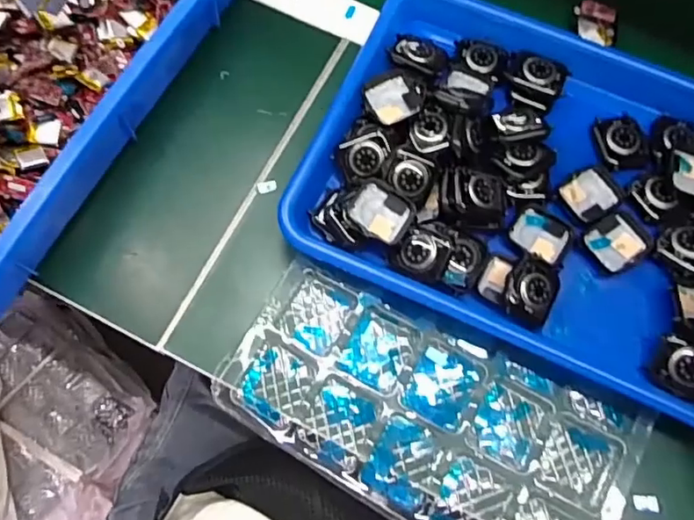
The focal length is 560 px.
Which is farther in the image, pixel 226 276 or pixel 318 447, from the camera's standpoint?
pixel 226 276

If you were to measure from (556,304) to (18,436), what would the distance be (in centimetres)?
80.8

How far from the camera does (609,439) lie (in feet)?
1.232

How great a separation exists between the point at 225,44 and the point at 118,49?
8.6 centimetres

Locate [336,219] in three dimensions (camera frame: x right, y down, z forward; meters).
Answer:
(-0.008, -0.028, 0.378)

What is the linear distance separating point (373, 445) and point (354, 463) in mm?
17

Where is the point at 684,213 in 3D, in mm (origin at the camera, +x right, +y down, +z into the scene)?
(239, -34, 404)

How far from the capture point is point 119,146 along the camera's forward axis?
0.410 m

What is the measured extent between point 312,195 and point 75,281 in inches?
7.27

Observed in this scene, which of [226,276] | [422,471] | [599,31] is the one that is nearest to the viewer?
[422,471]

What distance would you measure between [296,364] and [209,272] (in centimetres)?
9.4

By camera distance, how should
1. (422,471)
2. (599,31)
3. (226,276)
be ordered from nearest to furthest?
(422,471) → (226,276) → (599,31)

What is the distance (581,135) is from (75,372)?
2.592ft

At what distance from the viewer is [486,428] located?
38.0 cm

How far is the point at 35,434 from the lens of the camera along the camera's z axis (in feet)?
2.701

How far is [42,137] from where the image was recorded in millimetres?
385

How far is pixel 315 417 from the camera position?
0.374 m

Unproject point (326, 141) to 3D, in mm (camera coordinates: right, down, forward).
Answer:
(-15, -85, 397)

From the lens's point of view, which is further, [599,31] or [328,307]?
[599,31]

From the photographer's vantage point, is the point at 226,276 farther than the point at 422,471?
Yes

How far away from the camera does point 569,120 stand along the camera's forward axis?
1.413ft

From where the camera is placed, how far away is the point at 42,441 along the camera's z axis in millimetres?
823

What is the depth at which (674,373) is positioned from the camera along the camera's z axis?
0.367m
